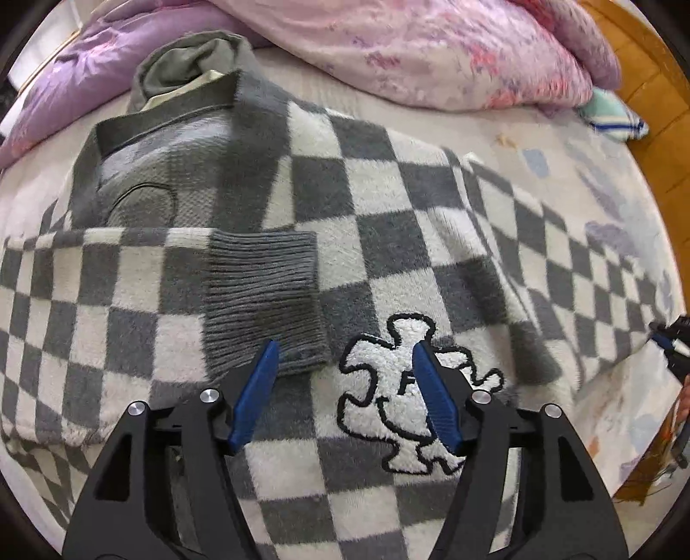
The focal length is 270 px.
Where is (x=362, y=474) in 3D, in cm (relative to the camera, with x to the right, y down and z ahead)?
(1.0, 11.9, 13.3)

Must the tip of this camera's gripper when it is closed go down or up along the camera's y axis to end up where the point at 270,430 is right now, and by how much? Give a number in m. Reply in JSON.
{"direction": "down", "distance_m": 0.053}

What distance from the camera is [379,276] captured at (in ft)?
0.562

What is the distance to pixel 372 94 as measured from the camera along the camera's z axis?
28.8 centimetres

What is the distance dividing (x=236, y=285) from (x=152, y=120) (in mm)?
205

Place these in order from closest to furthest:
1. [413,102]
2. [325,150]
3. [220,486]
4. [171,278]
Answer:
[220,486], [171,278], [325,150], [413,102]

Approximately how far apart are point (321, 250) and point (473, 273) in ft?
0.347

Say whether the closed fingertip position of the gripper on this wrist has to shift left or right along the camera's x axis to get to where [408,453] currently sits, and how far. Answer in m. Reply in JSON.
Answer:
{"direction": "right", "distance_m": 0.040}

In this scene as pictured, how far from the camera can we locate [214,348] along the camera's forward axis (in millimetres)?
137

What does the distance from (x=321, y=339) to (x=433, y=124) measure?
292 mm

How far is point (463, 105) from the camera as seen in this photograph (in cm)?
29.7

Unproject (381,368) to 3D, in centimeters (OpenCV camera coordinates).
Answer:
(2.2, 5.2, 15.4)

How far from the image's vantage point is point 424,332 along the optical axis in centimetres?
16.3

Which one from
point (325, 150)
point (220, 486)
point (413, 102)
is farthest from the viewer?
point (413, 102)

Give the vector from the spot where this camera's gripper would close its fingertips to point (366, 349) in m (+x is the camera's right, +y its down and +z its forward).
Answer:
(0.013, 0.005, 0.026)

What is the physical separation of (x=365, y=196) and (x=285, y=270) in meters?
0.080

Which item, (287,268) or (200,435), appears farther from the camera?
(287,268)

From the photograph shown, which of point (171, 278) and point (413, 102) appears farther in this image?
point (413, 102)

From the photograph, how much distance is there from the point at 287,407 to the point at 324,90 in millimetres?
345

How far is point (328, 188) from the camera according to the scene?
18.5 cm

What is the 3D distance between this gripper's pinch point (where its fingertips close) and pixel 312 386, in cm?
3.7

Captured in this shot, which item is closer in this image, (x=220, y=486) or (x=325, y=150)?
(x=220, y=486)

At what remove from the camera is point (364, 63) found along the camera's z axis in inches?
10.67

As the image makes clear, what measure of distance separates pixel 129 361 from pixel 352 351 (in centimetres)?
14.5

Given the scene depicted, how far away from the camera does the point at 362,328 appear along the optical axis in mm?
161

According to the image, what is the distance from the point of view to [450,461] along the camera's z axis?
139 mm

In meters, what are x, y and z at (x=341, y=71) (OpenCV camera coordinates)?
(-0.006, -0.287, 0.279)
